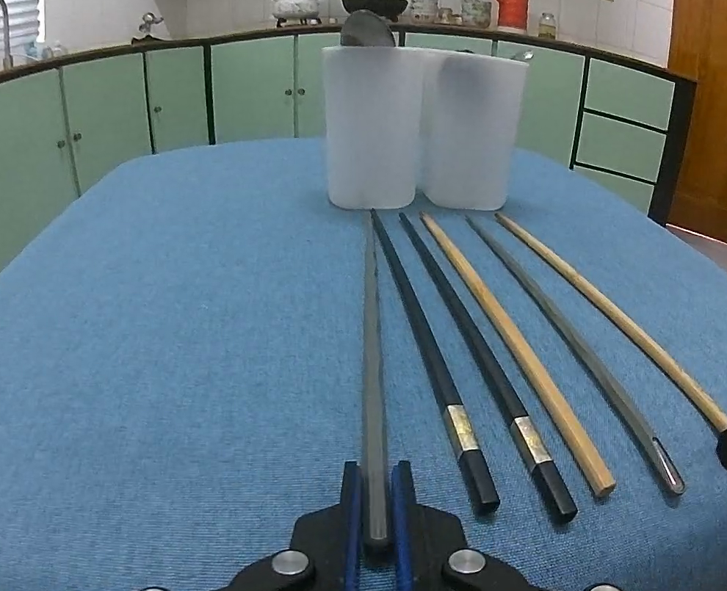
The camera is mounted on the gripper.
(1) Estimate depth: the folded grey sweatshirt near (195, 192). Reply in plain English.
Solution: I'd need a view that shows the folded grey sweatshirt, and this one doesn't.
(2) Point to the blue table, then give the depth in cm.
Solution: (119, 337), 18.8 centimetres
(3) What's the camera depth reading for the grey chopstick near (372, 359)? Reply in plain English.
Solution: Seen from the camera, the grey chopstick near (372, 359) lies at a depth of 17.5 centimetres.
